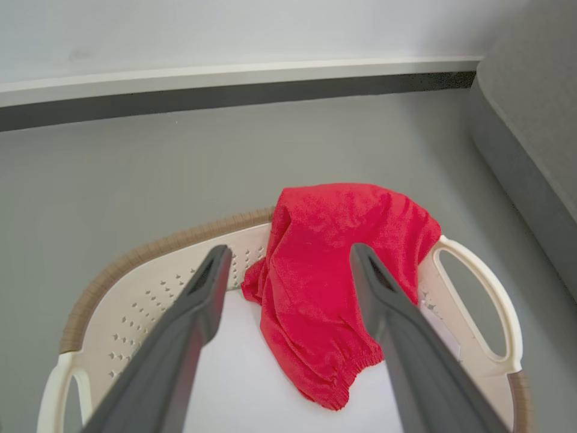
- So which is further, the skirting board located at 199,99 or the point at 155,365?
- the skirting board located at 199,99
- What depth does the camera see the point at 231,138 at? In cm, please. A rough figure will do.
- 47 centimetres
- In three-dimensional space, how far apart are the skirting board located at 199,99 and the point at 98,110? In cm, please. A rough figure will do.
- 15 centimetres
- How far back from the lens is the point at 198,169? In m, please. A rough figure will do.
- 0.43 metres
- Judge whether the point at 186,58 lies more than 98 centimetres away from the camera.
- nope
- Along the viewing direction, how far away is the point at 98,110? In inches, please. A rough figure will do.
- 17 inches
